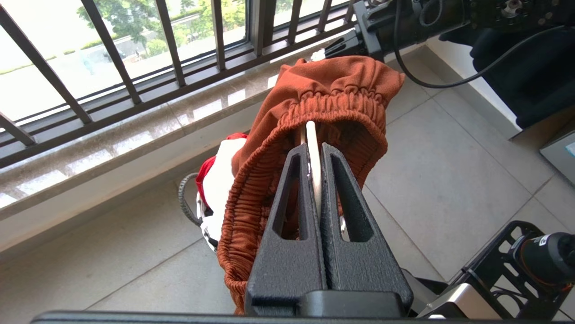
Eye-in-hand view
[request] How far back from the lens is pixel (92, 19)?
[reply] About 23.2 in from the camera.
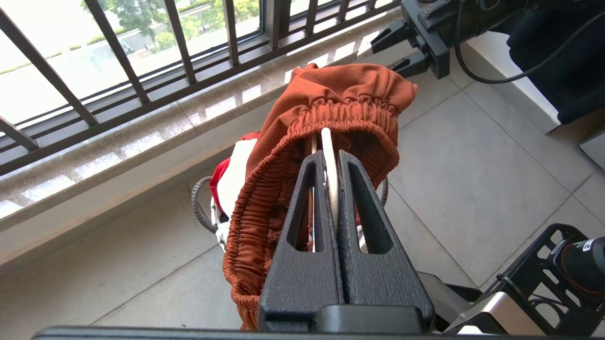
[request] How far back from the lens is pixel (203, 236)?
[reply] About 38.2 in from the camera.
